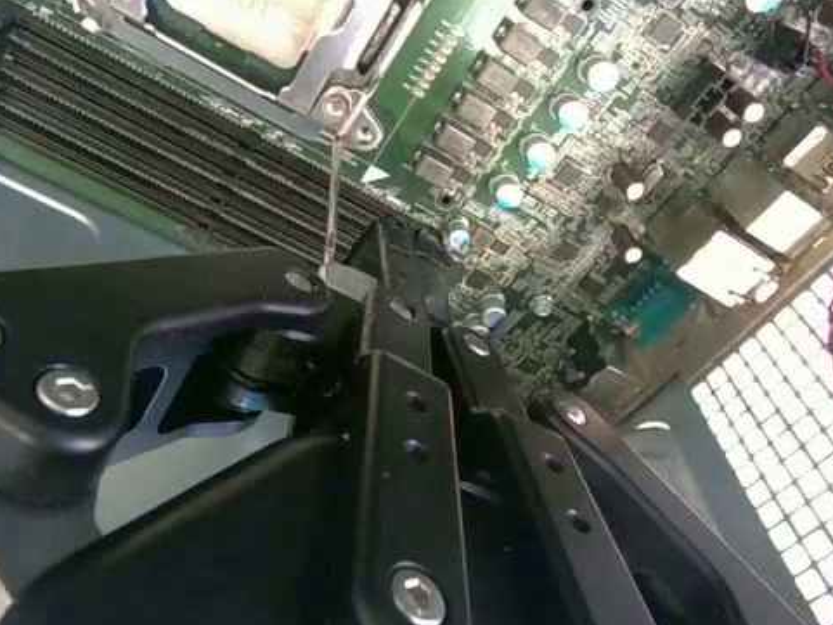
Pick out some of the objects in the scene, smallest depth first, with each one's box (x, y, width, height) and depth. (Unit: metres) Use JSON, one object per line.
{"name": "small cylindrical capacitor", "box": [578, 55, 42, 38], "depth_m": 0.181}
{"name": "small cylindrical capacitor", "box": [724, 87, 41, 38], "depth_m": 0.183}
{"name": "black memory slot", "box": [10, 17, 381, 206], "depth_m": 0.186}
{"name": "small cylindrical capacitor", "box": [705, 111, 38, 38], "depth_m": 0.186}
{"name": "small cylindrical capacitor", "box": [552, 95, 39, 38], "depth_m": 0.187}
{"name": "small cylindrical capacitor", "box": [520, 133, 38, 44], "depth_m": 0.193}
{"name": "small cylindrical capacitor", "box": [610, 161, 36, 42], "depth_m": 0.198}
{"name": "small cylindrical capacitor", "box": [490, 173, 35, 36], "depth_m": 0.200}
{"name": "small cylindrical capacitor", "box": [611, 223, 33, 42], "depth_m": 0.208}
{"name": "small cylindrical capacitor", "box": [445, 216, 26, 39], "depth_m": 0.211}
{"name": "small cylindrical capacitor", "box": [481, 293, 26, 38], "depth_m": 0.225}

